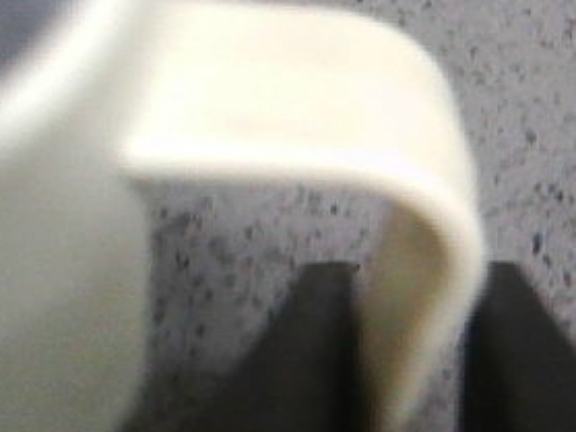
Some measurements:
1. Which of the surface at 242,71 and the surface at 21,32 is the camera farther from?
The surface at 21,32.
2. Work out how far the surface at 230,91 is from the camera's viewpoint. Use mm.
Approximately 78 millimeters.
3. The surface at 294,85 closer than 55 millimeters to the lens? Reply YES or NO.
NO.
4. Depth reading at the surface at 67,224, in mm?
Approximately 77 millimeters.
